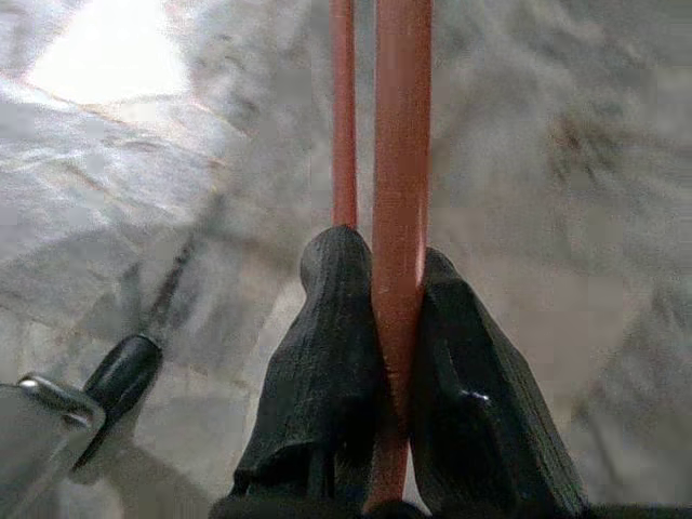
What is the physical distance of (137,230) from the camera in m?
0.611

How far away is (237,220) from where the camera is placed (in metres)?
0.638

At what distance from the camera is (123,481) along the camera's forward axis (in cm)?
57.7

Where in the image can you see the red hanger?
[403,161]

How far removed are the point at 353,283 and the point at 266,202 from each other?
59.3cm

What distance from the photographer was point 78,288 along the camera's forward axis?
1.935 feet

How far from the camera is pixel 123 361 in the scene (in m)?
0.573

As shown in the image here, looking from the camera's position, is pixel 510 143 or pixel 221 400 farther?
pixel 510 143

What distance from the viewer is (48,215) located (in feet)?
1.941

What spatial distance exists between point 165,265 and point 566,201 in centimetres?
65.9

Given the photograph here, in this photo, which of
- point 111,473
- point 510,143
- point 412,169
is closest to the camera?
point 412,169

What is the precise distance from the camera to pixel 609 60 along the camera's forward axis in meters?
0.835

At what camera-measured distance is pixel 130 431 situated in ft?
1.916

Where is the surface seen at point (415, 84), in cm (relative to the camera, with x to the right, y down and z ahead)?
(1.1, -2.6, 6.7)

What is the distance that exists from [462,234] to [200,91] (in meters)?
0.454

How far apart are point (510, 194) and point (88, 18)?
0.697 meters

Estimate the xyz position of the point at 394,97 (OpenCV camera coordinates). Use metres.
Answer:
(0.007, -0.024, 0.067)

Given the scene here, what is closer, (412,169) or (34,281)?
(412,169)
